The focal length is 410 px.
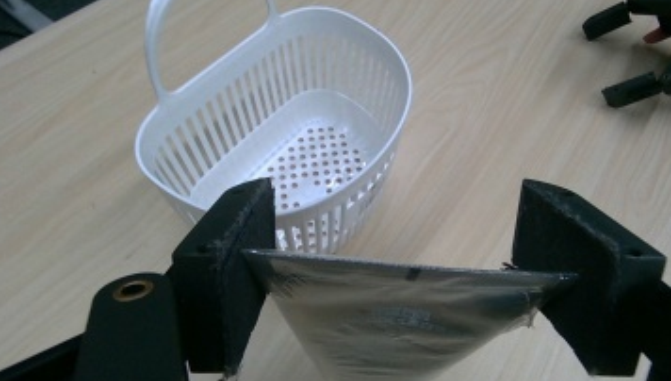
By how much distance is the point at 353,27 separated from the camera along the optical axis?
265 millimetres

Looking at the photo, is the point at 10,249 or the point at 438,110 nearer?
the point at 10,249

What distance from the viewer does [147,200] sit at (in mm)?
311

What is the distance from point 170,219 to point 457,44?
0.310 m

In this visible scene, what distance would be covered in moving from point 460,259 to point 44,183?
31.3cm

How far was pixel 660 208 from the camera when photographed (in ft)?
1.006

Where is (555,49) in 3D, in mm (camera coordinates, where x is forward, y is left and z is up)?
(399, -224, 143)

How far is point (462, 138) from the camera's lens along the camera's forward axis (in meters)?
0.341

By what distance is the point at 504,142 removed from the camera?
1.112 ft

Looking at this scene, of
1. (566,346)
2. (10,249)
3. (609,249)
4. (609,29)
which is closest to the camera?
(609,249)

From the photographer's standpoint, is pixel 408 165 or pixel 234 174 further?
pixel 408 165

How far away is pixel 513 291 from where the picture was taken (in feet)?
0.230

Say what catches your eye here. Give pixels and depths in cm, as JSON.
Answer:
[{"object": "silvery foil packet", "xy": [398, 325], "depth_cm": 8.3}, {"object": "empty white basket", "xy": [281, 142], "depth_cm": 33.1}]

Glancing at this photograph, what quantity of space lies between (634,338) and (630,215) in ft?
0.973

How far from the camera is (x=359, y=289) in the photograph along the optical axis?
2.95 inches

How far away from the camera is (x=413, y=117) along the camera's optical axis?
1.154ft

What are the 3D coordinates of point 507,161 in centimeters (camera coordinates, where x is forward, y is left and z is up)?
(32.9, -14.3, 2.4)

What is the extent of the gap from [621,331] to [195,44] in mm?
412
